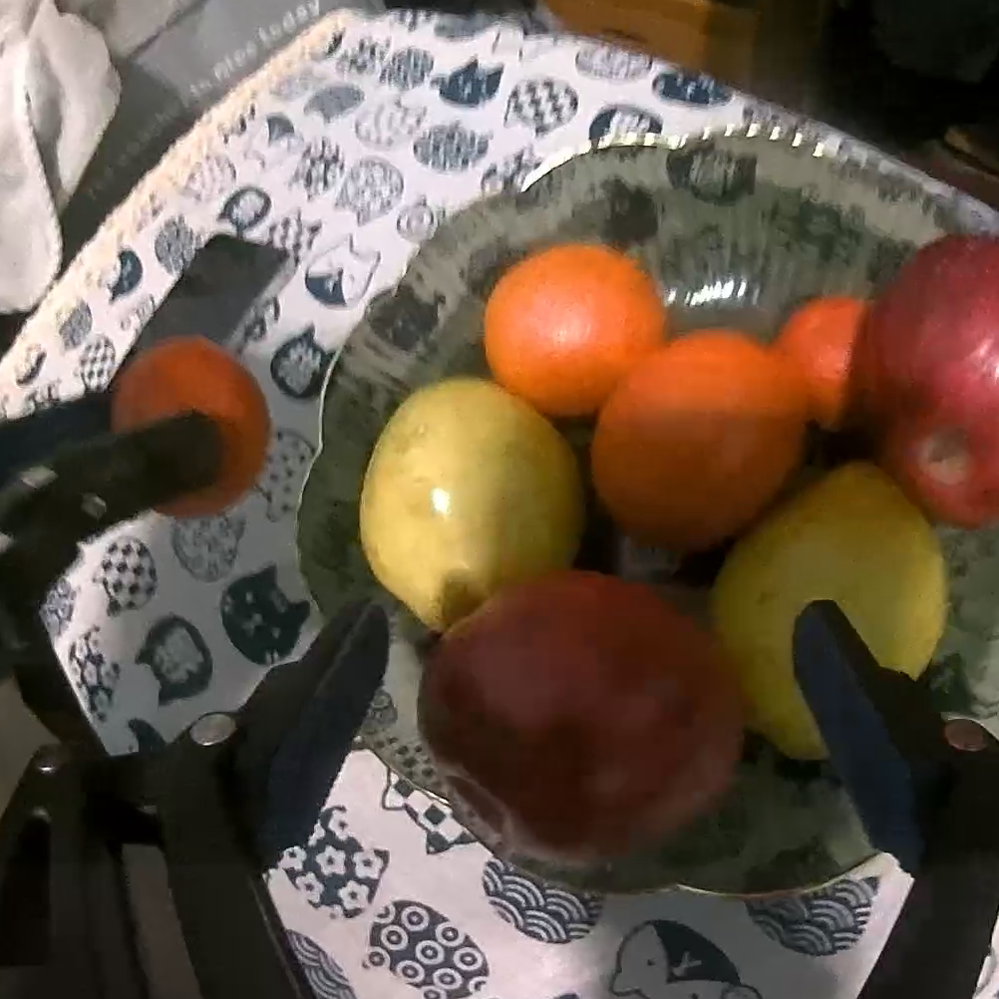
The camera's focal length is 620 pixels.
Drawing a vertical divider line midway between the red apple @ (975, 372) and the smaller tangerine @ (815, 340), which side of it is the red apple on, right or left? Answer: right
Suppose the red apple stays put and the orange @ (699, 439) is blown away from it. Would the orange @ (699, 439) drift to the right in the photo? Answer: no
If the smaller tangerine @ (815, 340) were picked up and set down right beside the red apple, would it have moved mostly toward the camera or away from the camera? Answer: toward the camera
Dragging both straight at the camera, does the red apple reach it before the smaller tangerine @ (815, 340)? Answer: yes
